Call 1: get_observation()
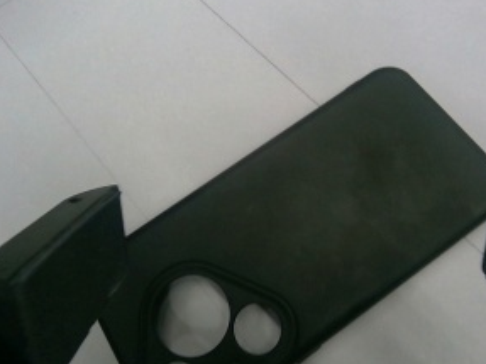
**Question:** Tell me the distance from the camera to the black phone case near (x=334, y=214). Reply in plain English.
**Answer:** 5.6 in.

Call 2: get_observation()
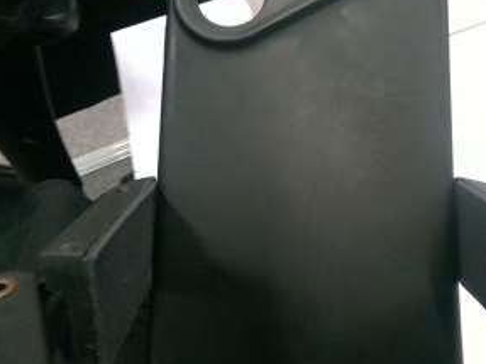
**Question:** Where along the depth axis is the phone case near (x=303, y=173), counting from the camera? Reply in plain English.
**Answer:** Its depth is about 3.1 in.

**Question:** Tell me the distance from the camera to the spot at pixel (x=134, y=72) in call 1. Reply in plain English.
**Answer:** Around 7.4 in.

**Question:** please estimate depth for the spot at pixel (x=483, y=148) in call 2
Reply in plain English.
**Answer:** 9.6 in.

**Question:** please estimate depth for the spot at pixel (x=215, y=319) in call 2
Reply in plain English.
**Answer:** It's 3.1 in away.

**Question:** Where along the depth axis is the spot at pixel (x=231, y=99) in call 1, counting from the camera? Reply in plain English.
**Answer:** Looks like 7.0 in.

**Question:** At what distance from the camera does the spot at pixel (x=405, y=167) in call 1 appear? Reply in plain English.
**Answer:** That's 5.7 in.

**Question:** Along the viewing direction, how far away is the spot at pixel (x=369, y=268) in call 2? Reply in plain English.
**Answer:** Somewhere near 3.0 in.

